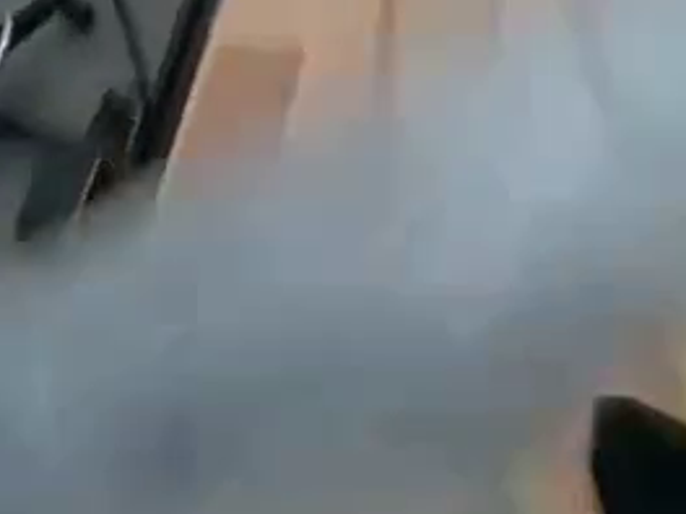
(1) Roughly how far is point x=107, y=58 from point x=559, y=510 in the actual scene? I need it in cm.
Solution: 153
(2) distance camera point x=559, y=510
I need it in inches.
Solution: 11
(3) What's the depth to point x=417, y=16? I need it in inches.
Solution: 16
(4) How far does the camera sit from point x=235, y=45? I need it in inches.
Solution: 16
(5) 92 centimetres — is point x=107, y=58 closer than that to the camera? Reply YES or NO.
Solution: NO
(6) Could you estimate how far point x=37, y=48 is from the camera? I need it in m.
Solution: 1.68
